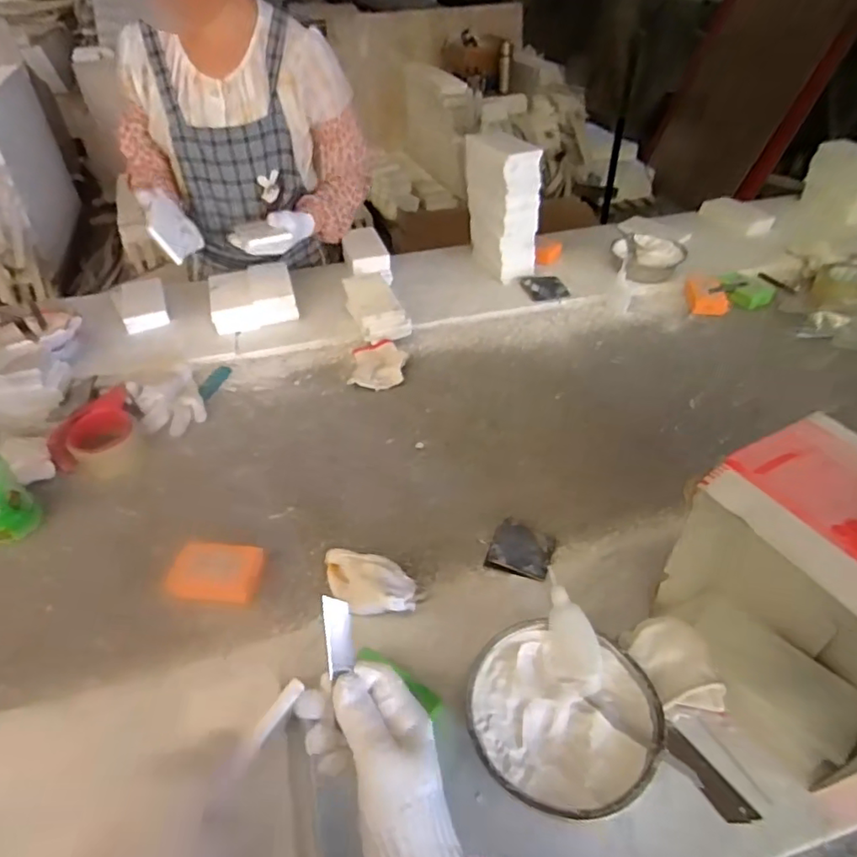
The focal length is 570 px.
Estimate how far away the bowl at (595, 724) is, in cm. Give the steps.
Opposite edges: (547, 619), (547, 813)
Actual span ≈ 17.0 cm
Span in the image = 813 − 619 = 194 px
Distance from the camera = focal length × actual span / span in the image = 570 × 17.0 / 194 = 49.9 cm
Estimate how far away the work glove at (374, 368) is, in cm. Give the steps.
Opposite edges: (352, 356), (408, 356)
Actual span ≈ 9.3 cm
Span in the image = 408 − 352 = 56 px
Distance from the camera = focal length × actual span / span in the image = 570 × 9.3 / 56 = 94.7 cm
